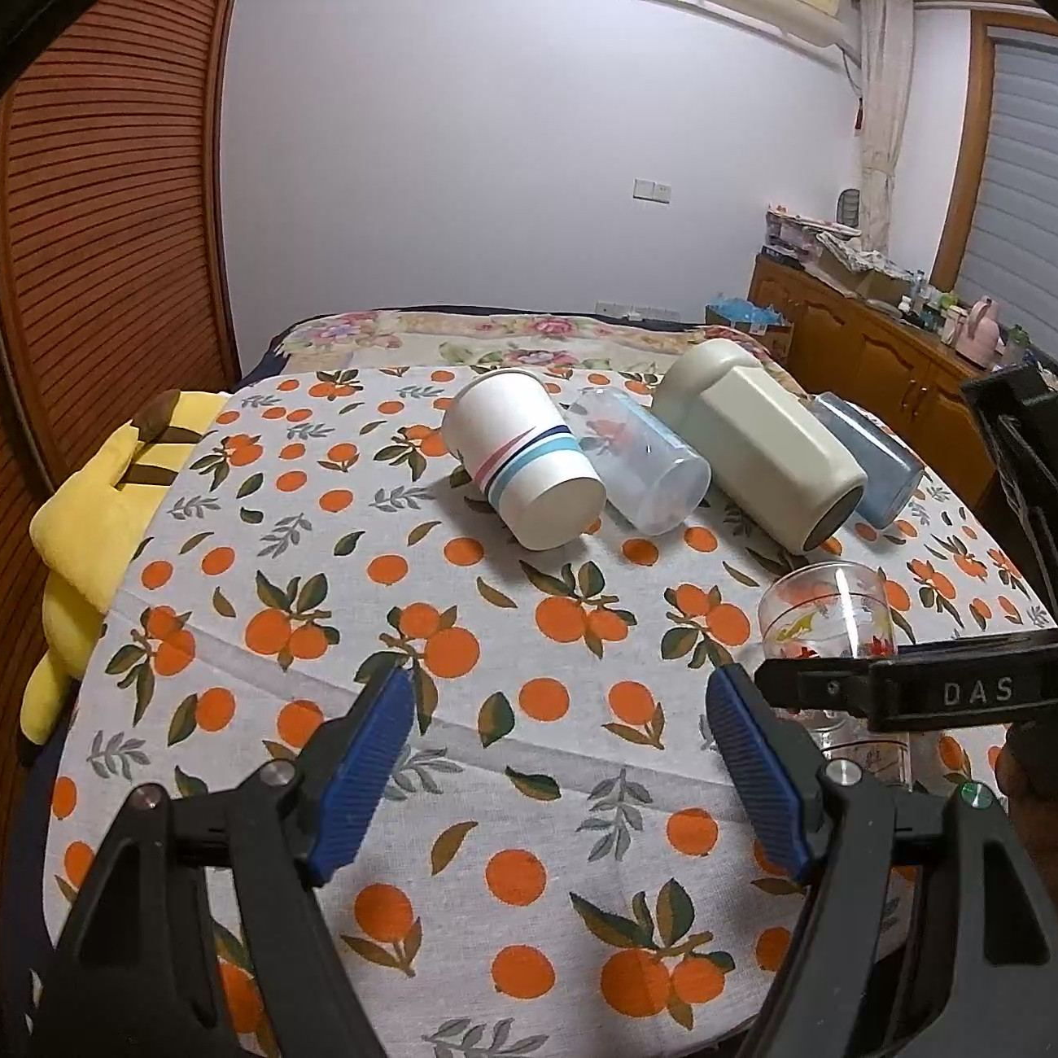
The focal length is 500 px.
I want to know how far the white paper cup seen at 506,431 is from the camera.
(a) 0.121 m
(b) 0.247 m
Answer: b
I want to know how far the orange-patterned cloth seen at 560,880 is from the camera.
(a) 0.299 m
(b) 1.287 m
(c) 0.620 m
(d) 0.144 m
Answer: d
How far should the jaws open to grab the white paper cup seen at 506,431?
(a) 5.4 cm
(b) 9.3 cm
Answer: a
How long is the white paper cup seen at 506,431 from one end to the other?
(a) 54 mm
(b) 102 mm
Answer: b
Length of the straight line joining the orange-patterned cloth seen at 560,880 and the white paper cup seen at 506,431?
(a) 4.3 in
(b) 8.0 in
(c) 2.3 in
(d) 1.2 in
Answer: b
